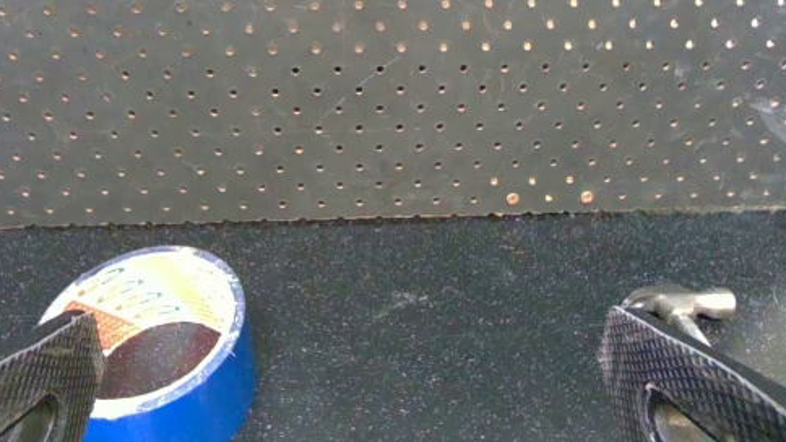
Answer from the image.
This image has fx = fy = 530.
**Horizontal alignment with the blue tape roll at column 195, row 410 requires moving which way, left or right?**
left

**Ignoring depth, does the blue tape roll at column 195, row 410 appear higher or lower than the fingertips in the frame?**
Lower.

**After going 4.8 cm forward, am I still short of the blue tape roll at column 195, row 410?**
Yes.

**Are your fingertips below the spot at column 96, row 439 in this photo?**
No.

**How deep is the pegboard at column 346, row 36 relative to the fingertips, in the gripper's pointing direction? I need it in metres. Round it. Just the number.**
0.24

